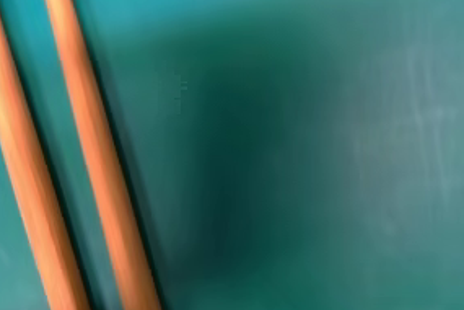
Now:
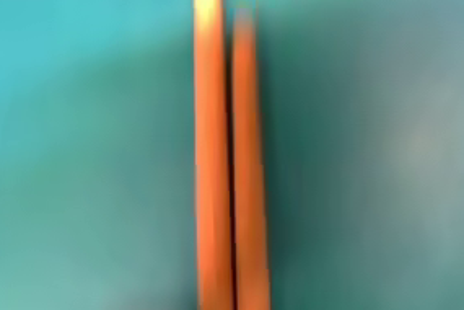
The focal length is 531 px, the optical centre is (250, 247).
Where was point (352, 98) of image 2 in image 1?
[343, 16]
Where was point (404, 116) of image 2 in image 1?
[394, 36]
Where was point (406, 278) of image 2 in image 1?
[392, 202]
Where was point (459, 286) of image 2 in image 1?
[445, 211]
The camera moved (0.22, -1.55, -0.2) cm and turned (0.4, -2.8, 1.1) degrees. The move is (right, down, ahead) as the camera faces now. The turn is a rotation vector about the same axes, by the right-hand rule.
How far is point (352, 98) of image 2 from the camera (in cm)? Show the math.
Same point in image 1: (343, 16)
Lens distortion: small
Corrected for the turn = (343, 16) rotated by (-0.4, 2.8, -1.1) degrees = (365, 16)
Disparity in y = 16 - 98 = -82 px
Pixels from centre = 16 - 247 = -231 px
Depth = (focal length * move down - pixels from centre * move ahead) / disparity = (531 * (-1.55) - (-231) * (-0.2)) / (-82) = (-823.05 - 46.2) / (-82) = -869.25 / (-82) = 10.6 cm
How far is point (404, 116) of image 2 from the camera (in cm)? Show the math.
Same point in image 1: (394, 36)
Lens distortion: small
Corrected for the turn = (394, 36) rotated by (-0.4, 2.8, -1.1) degrees = (418, 34)
Disparity in y = 34 - 116 = -82 px
Pixels from centre = 34 - 247 = -213 px
Depth = (focal length * move down - pixels from centre * move ahead) / disparity = (531 * (-1.55) - (-213) * (-0.2)) / (-82) = (-823.05 - 42.6) / (-82) = -865.65 / (-82) = 10.6 cm
